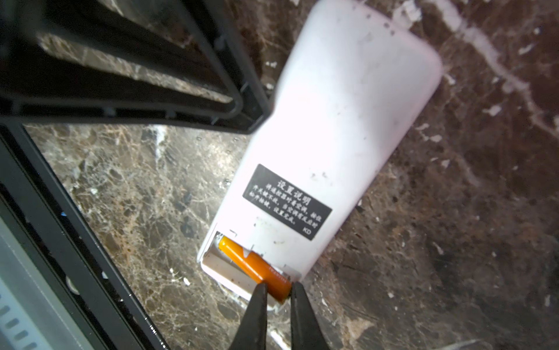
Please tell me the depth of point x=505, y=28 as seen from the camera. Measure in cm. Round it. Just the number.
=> 8
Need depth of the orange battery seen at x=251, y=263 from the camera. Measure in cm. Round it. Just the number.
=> 9
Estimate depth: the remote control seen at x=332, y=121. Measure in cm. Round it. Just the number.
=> 8
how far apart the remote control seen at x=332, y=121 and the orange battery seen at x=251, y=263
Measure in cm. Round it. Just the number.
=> 7
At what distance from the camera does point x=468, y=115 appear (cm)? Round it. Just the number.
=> 9
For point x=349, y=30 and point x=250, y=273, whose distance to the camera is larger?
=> point x=250, y=273
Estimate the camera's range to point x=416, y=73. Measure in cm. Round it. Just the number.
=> 7
